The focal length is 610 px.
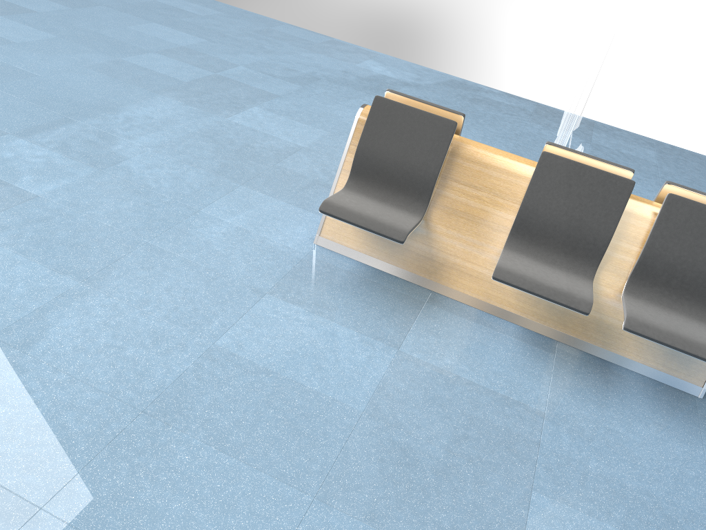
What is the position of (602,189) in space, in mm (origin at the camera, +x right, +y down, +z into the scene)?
(1286, -390, 3156)

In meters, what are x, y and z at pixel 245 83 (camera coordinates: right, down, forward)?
(-1.06, -1.79, 6.03)

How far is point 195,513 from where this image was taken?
2031 millimetres

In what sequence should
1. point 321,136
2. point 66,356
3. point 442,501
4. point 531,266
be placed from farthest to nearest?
point 321,136 → point 531,266 → point 66,356 → point 442,501

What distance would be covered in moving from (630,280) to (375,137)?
156cm

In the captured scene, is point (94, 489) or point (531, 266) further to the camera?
point (531, 266)

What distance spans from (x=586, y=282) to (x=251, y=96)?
374 cm

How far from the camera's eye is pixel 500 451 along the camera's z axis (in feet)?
8.43

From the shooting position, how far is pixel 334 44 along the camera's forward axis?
8273 mm

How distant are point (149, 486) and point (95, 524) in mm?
206

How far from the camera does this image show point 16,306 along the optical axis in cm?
268

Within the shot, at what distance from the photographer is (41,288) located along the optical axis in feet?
9.24

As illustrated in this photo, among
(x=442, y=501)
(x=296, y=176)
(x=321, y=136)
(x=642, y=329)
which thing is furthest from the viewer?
(x=321, y=136)

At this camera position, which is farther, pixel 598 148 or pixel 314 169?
pixel 598 148

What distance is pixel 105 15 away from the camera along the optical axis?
7017mm

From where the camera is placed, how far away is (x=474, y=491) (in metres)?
2.36

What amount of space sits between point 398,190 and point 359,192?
0.74 ft

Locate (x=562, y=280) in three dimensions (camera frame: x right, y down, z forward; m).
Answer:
(1.07, 0.08, 3.12)

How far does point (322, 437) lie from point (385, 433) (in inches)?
10.6

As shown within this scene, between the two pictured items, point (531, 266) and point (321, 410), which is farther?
point (531, 266)

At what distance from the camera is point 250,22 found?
8.31 metres

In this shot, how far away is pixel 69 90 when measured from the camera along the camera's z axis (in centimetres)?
489

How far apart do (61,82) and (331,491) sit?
14.1 ft
